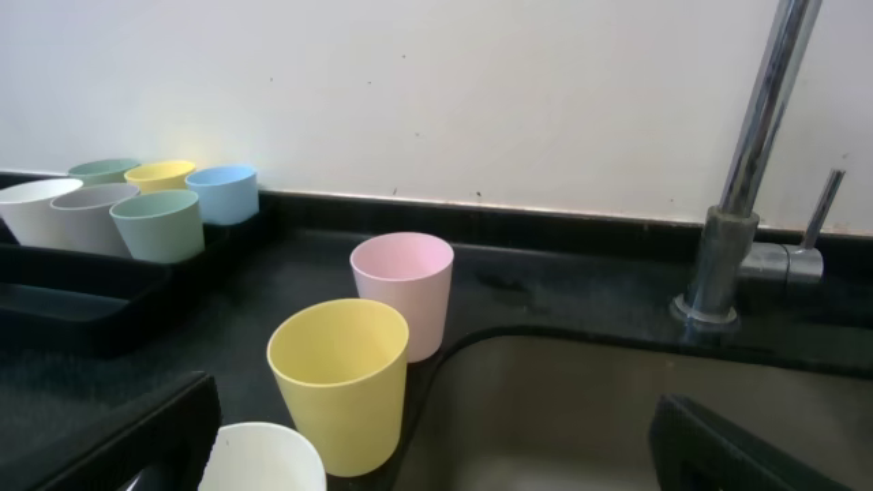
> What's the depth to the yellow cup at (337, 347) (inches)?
11.2 inches.
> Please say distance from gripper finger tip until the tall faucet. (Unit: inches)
14.0 inches.
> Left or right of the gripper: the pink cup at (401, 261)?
Left.
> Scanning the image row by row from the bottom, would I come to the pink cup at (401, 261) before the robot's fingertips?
No.
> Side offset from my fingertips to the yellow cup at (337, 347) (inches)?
Left 2.6 inches.
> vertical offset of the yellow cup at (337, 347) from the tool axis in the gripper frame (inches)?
Down 4.4 inches.
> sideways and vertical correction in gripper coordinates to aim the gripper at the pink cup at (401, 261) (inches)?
Left 1.2 inches / down 4.0 inches.
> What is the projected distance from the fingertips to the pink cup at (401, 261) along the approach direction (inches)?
9.5 inches.
